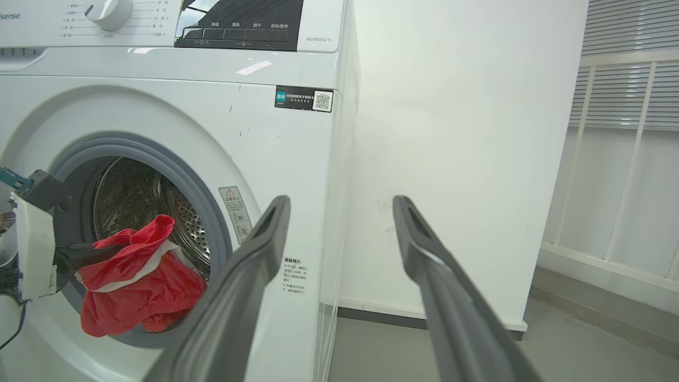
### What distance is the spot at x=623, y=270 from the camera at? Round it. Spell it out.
Forty-five inches

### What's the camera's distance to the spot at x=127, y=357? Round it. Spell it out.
Seventeen inches

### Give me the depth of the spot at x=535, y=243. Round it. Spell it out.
Thirty-five inches

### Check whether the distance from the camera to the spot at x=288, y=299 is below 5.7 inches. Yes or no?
No

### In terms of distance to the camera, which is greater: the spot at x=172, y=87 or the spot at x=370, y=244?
The spot at x=370, y=244

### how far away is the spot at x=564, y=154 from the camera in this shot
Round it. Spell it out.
Forty-nine inches

